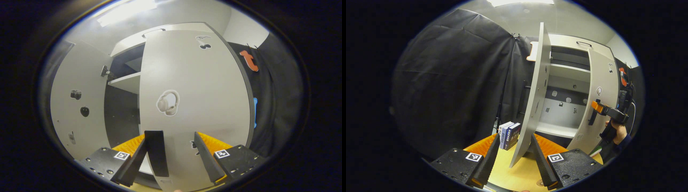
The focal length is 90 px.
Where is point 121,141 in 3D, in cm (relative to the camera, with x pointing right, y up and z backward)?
(-23.3, -23.4, -30.5)

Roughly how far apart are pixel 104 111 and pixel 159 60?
293 mm

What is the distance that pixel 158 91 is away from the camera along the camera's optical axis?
0.578 feet

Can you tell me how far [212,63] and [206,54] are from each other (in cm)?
3.5

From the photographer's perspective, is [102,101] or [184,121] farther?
[102,101]

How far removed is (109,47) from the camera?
28.1 cm

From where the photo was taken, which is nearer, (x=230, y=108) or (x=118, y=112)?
(x=230, y=108)

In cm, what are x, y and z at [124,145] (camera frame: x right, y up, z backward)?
(-6.8, -7.8, -9.2)

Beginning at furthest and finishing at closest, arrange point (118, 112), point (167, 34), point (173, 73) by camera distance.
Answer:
point (118, 112) > point (167, 34) > point (173, 73)

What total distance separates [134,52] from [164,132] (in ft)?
1.197

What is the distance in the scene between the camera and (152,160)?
4.57 inches

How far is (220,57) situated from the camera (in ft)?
0.554

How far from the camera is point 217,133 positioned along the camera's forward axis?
0.449 ft

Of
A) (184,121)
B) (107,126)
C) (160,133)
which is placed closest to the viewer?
(160,133)

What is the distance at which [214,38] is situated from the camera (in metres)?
0.187

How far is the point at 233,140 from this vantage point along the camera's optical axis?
0.408 ft

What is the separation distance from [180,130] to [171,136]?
0.024m

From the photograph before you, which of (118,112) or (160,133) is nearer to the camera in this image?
(160,133)

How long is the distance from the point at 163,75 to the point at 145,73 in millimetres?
49

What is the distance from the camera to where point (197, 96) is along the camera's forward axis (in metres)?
0.160

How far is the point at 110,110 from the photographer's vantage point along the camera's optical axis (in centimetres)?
28.9

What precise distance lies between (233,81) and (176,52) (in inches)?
6.29

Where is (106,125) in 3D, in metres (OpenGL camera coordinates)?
(-0.257, -0.125, -0.249)
